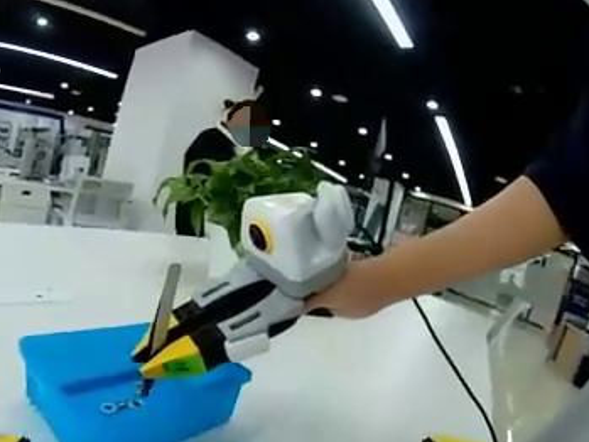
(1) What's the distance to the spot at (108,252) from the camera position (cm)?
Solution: 78.5 cm
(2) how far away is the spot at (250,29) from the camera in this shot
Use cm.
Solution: 341.1 cm
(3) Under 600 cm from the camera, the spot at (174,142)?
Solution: yes
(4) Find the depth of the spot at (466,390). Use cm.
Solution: 51.2 cm
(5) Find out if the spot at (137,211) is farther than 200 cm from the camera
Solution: yes
